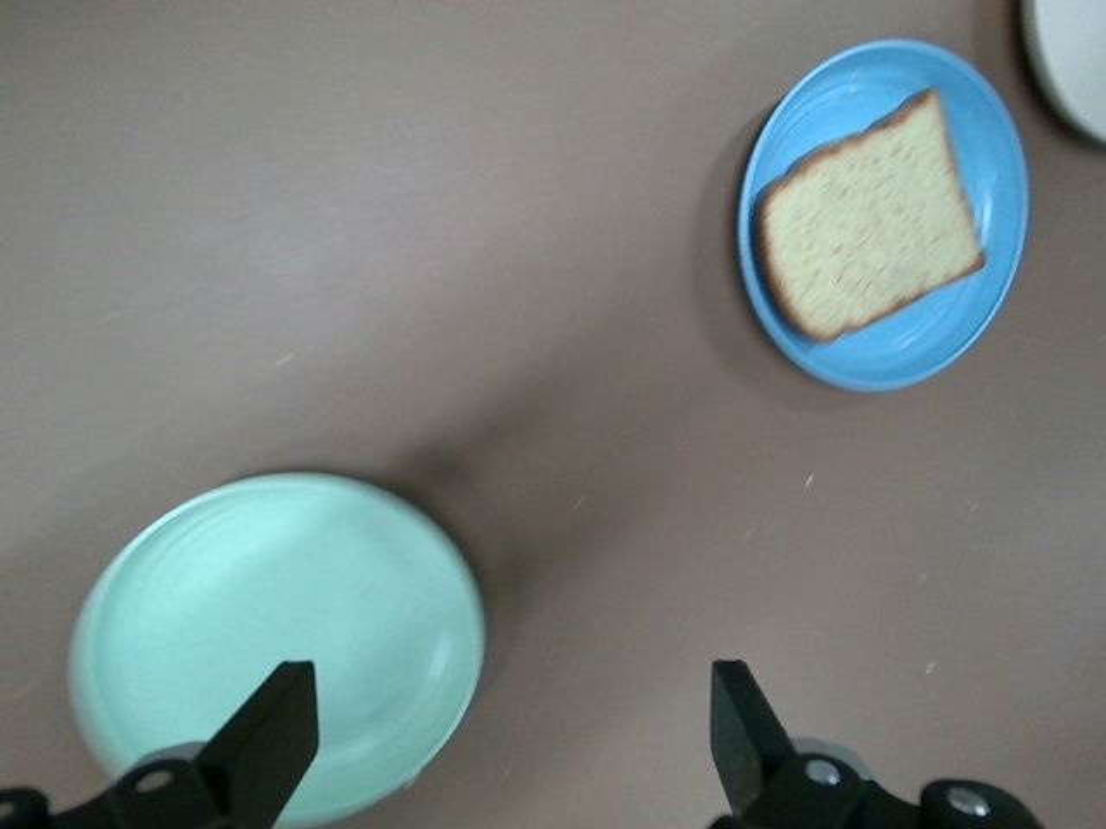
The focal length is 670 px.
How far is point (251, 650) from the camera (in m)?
0.363
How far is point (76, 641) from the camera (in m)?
0.347
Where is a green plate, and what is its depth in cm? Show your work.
Location: (258, 589)
Opposite edges: (94, 587), (470, 700)
Size in pixels = √((470 - 94)² + (700 - 587)²) = 393 px
Physical size ≈ 20.4 cm
Distance = focal length × physical size / size in pixels = 670 × 20.4 / 393 = 34.8 cm
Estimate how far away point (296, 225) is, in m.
0.340
